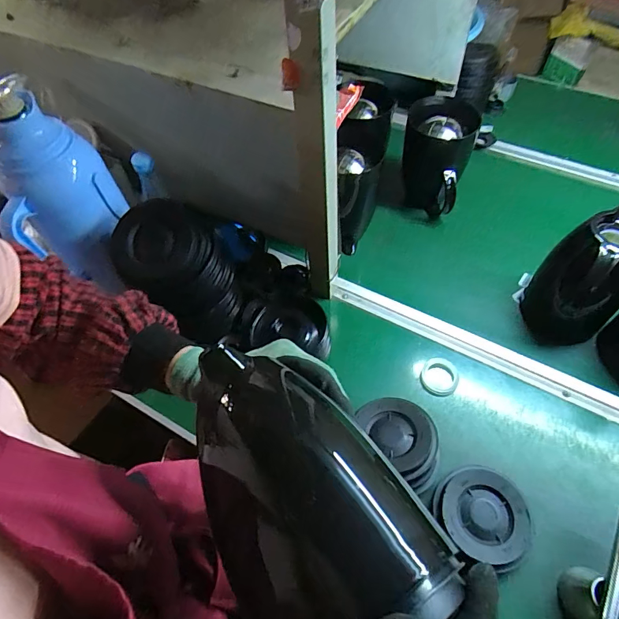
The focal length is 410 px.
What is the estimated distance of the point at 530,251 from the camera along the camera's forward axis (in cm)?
75.4

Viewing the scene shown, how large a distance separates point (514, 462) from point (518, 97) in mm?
847

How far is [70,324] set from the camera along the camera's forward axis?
0.37 metres

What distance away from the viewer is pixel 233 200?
779 mm

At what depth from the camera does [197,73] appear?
0.57 meters

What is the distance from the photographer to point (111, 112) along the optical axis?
2.367 ft

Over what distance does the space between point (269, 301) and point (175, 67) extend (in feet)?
1.18

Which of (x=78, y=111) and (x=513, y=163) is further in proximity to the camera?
(x=513, y=163)

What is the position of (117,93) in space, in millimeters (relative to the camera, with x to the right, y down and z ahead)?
(-309, -348, 673)

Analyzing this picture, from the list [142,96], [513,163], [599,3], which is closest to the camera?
[142,96]

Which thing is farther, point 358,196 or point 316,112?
point 358,196

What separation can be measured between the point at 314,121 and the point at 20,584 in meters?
0.49

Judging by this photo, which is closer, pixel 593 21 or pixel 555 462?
pixel 555 462

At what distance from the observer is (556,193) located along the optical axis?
821 millimetres

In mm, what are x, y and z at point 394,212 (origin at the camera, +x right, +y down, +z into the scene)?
(173, -196, 841)

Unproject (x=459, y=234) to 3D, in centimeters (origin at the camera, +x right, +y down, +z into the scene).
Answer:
(29.2, -14.5, 80.0)

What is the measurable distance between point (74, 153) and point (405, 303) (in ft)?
1.76

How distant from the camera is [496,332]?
26.20 inches

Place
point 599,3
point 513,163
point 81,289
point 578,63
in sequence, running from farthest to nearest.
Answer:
point 578,63 → point 599,3 → point 513,163 → point 81,289

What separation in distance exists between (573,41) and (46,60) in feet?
6.92

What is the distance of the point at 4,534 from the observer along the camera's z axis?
0.19 metres

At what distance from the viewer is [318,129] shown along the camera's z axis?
1.699ft

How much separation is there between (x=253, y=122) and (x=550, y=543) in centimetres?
67.1
